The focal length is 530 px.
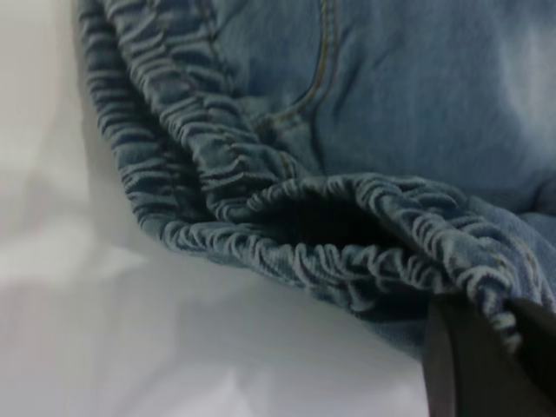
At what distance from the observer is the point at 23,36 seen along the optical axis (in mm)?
205

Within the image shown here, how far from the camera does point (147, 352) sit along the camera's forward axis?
0.217m

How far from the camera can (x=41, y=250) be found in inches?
7.94

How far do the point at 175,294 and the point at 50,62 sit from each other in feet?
0.343

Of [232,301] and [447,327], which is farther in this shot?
[232,301]

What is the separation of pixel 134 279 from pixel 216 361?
2.03 inches

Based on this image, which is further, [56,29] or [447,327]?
[56,29]

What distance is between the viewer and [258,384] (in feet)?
0.794

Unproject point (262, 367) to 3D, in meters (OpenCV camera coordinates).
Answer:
(-0.010, 0.069, 0.244)

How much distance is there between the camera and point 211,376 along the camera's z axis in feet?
0.757

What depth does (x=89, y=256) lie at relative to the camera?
0.210 m

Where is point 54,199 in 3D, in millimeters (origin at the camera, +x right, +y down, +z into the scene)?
(-88, -6, 206)

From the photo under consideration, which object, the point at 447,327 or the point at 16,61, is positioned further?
the point at 16,61

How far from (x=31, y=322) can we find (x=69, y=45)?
0.109m

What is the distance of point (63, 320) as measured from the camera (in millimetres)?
203

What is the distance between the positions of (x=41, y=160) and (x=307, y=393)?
0.157 metres

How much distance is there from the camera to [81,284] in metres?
0.208

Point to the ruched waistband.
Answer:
(261, 200)
